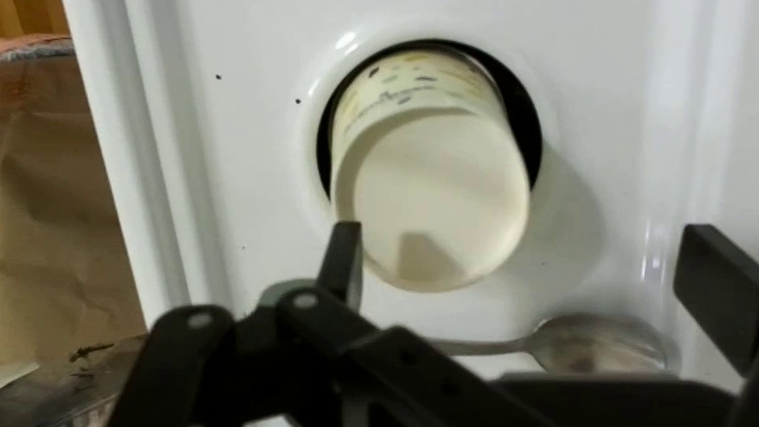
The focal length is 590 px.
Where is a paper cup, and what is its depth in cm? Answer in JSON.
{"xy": [429, 172], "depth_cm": 17.6}
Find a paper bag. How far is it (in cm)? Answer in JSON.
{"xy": [13, 289], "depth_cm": 37.4}
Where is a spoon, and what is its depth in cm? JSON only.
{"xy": [581, 344], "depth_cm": 28.1}
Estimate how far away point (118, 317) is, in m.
0.380
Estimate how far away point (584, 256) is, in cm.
28.3
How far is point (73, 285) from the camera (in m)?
0.388
